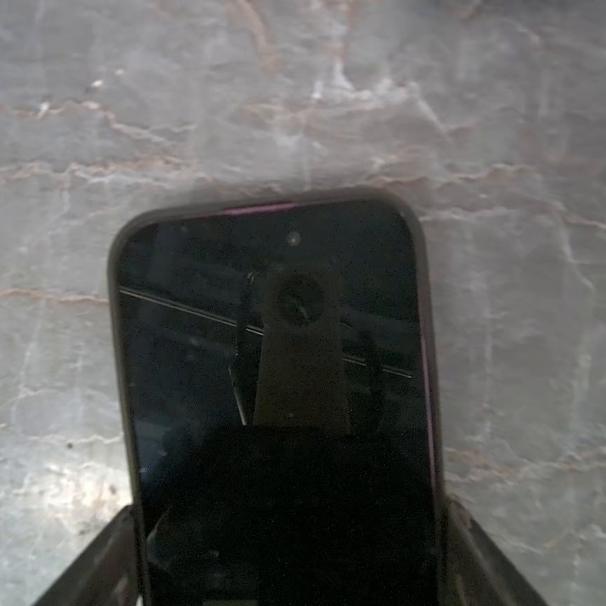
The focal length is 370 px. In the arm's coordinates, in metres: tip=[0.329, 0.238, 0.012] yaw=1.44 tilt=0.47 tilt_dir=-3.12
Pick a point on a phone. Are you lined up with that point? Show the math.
Phone: pixel (325, 341)
Where the gripper would land: (285, 528)
Error right in the picture ≈ 0.009 m
Error up in the picture ≈ 0.045 m
Picture right, in the arm's axes = (cos(yaw), sin(yaw)) = (cos(1.44), sin(1.44)) = (0.130, 0.991)
Picture up, in the arm's axes = (-sin(yaw), cos(yaw)) = (-0.991, 0.130)
Move = error right · picture right + error up · picture up = 0.009 · (0.130, 0.991) + 0.045 · (-0.991, 0.130) = (-0.043, 0.015) m
New position = tip + move = (0.329, 0.238) + (-0.043, 0.015) = (0.286, 0.253) m
Distance to move = √((-0.043)² + 0.015²) = 0.046 m
Lined up (within 0.02 m)? 0.046 ≥ 0.02, so no
